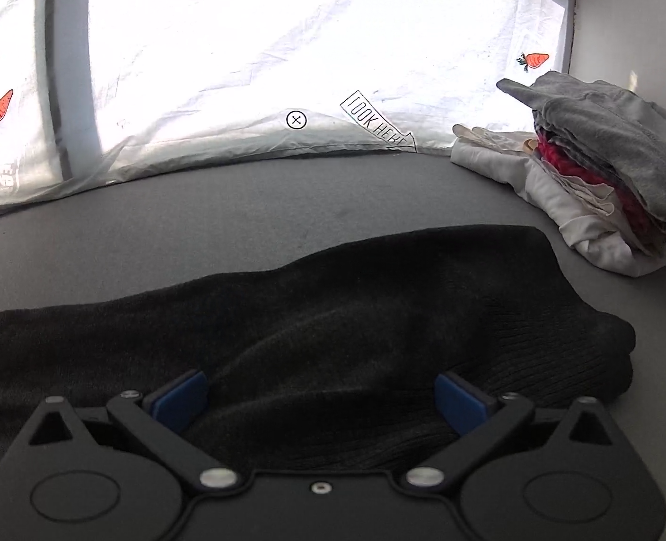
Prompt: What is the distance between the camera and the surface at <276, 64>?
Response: I'd estimate 0.40 metres.

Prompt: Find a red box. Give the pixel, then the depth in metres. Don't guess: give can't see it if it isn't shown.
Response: can't see it

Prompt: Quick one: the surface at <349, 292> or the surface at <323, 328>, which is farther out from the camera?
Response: The surface at <349, 292> lies farther out.

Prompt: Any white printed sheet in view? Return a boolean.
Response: true

